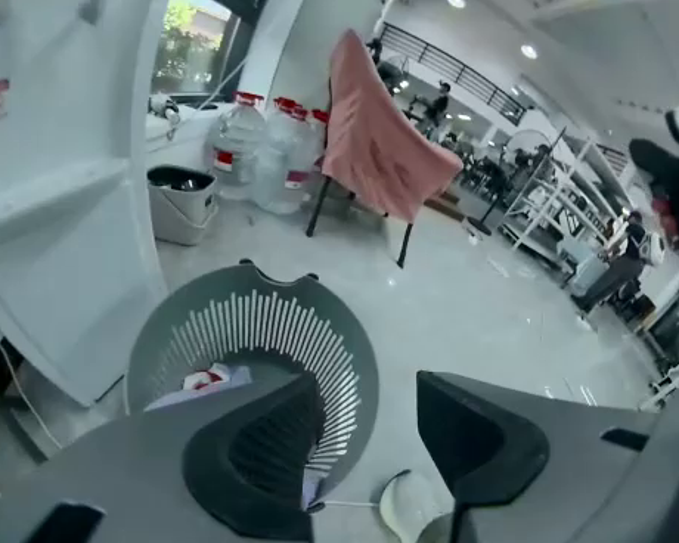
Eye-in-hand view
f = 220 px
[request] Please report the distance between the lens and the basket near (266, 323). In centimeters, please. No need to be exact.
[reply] 45 centimeters
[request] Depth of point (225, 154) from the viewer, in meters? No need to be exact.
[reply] 0.90 meters
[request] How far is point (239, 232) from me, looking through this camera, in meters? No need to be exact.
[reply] 0.90 meters
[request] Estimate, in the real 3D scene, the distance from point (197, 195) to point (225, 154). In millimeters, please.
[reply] 392 millimeters
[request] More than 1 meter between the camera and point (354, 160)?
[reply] no
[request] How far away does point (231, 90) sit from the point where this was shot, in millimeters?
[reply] 1223 millimeters
